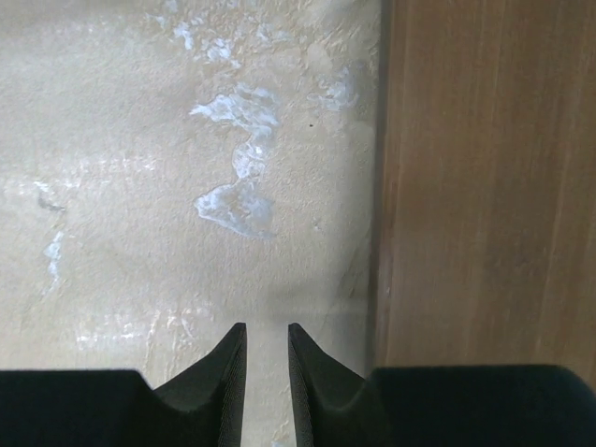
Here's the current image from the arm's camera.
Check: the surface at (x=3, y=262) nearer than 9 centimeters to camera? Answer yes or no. no
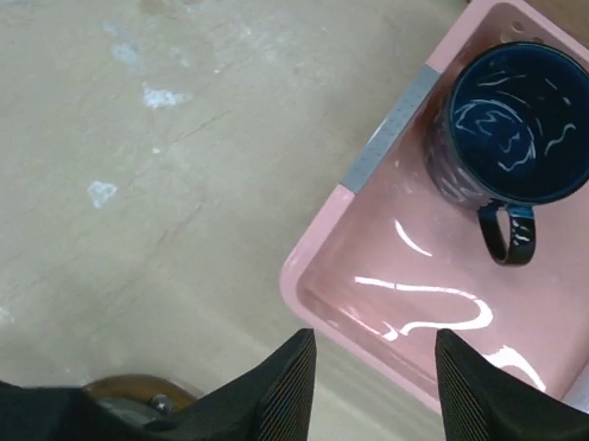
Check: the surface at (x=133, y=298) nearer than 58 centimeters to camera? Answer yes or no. yes
